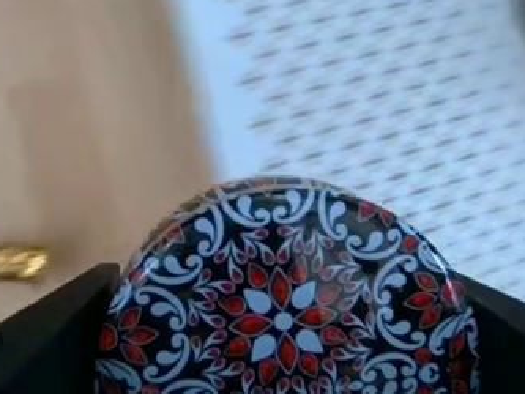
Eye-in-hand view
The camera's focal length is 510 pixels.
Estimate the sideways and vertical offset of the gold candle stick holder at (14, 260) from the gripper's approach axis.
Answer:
left: 14.1 centimetres, down: 8.9 centimetres
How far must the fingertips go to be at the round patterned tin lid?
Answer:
around 2.9 centimetres
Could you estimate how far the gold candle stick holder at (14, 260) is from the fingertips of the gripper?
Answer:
around 24.7 centimetres
